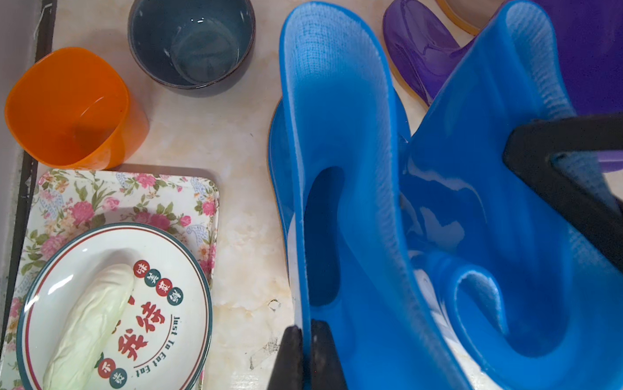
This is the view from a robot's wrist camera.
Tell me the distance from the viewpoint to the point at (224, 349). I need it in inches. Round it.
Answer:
I'd say 14 inches.
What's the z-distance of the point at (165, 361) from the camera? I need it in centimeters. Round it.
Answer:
Maybe 33 centimeters.
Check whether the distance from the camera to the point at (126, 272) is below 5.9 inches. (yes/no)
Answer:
no
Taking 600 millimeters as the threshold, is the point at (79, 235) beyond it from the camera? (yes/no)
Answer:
no
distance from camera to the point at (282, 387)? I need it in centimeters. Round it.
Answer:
That's 7 centimeters.
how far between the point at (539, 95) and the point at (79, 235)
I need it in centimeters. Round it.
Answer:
Straight line: 41 centimeters.
